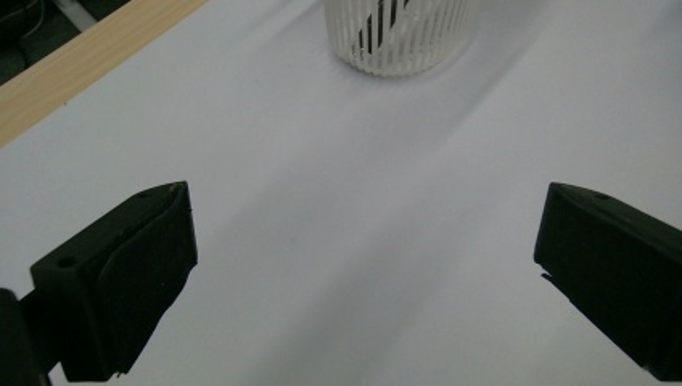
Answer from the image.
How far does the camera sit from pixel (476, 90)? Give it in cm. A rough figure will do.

26 cm.

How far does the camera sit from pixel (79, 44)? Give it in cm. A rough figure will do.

35 cm.

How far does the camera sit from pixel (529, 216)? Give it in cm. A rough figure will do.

22 cm.

